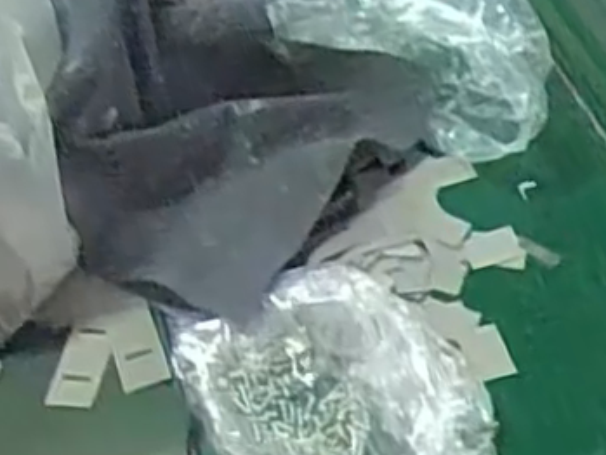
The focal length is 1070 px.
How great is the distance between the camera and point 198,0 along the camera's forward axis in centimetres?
67.7

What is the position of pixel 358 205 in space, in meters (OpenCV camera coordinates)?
(0.033, -0.013, 0.642)

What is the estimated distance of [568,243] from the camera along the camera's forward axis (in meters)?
0.611

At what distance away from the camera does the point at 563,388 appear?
0.554 meters

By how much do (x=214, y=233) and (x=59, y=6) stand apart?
0.530ft

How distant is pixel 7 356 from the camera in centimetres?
57.1

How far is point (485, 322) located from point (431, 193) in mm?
102

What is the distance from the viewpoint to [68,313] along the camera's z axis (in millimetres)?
588

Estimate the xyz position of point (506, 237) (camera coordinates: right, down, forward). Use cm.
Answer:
(11.7, 0.5, 61.8)

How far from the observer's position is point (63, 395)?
0.560 metres

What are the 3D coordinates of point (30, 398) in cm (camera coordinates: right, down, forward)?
(-14.2, 8.9, 56.1)

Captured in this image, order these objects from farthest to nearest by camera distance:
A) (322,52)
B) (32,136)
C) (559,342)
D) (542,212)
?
(322,52) → (542,212) → (559,342) → (32,136)

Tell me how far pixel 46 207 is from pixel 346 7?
0.841ft

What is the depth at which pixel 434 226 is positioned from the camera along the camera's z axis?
0.627 m

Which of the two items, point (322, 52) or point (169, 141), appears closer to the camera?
point (169, 141)

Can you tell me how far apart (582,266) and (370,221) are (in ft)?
0.401

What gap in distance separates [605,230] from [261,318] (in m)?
0.203

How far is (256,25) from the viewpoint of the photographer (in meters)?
0.681

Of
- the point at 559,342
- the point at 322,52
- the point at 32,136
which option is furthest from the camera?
the point at 322,52

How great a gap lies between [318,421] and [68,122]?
0.214 m

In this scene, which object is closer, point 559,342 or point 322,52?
point 559,342

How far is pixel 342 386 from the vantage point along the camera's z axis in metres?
0.555

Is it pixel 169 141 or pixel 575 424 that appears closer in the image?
pixel 575 424
